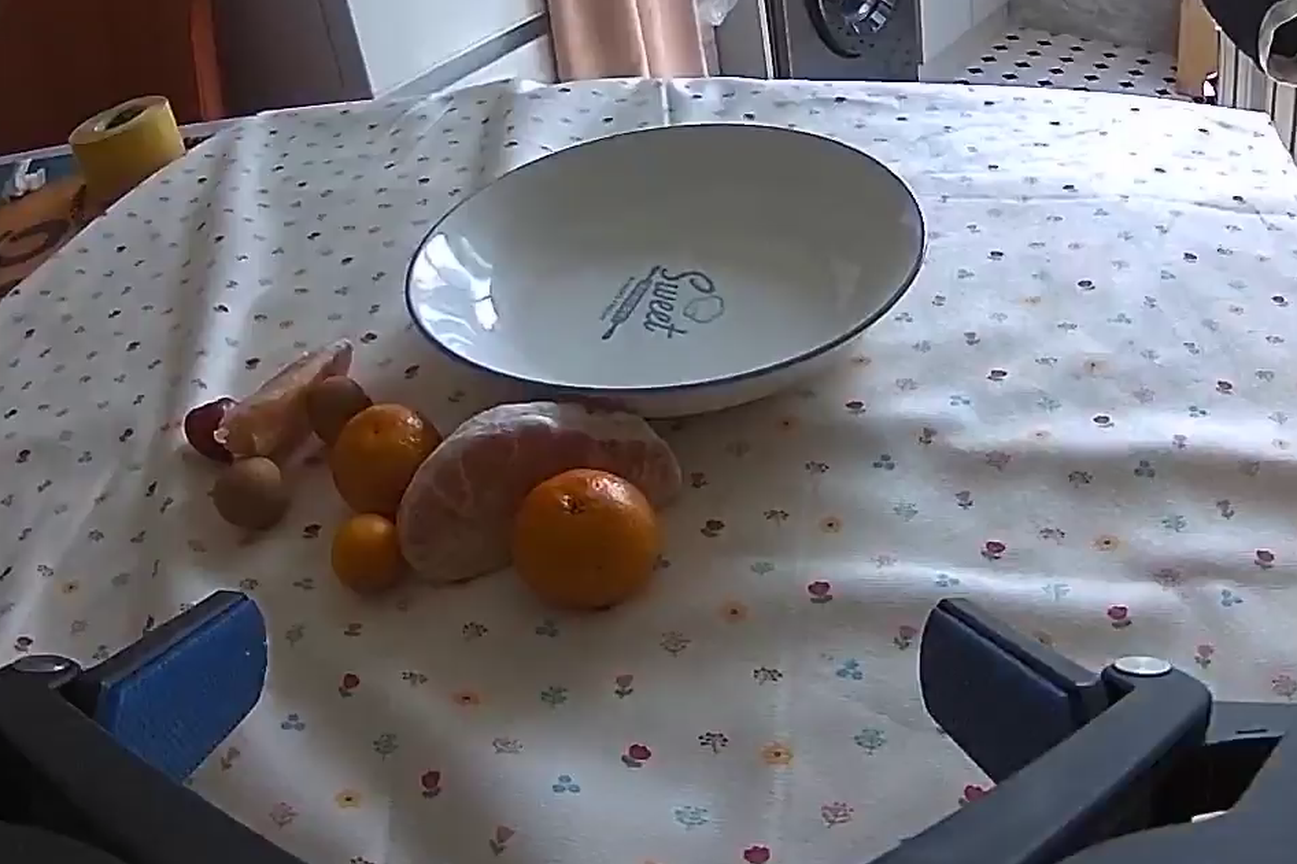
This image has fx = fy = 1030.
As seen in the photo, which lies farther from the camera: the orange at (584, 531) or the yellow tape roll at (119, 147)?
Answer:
Probably the yellow tape roll.
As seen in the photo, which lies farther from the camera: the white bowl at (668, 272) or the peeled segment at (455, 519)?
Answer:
Probably the white bowl.
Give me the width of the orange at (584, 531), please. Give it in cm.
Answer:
About 4.2 centimeters across.
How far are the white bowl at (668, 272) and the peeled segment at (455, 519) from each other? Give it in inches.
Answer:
Best guess: 6.6 inches.
